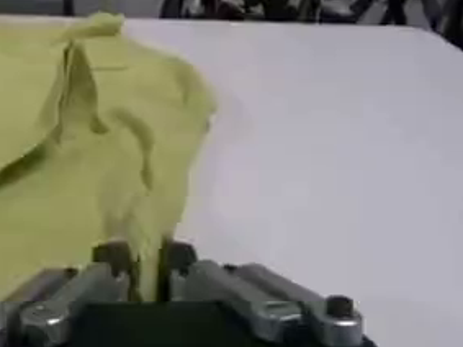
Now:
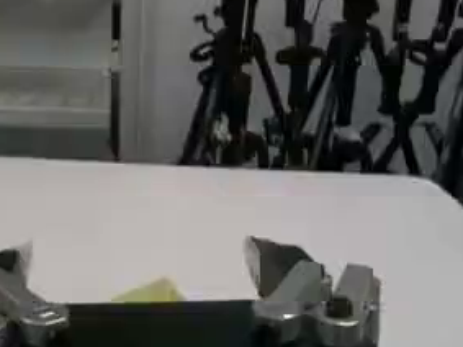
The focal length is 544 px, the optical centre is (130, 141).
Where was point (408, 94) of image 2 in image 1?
out of view
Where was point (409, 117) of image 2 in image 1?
out of view
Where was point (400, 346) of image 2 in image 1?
[383, 208]
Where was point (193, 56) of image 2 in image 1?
out of view
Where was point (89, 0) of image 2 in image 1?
out of view
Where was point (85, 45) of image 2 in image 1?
out of view
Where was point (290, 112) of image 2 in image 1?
out of view
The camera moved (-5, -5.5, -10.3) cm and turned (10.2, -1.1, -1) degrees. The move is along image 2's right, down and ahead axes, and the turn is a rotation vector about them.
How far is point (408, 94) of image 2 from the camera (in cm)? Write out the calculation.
Match in image 1: out of view, so can't triangulate
Estimated depth ~ 145.4 cm
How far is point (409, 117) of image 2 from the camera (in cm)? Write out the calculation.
Match in image 1: out of view, so can't triangulate
Estimated depth ~ 129.7 cm
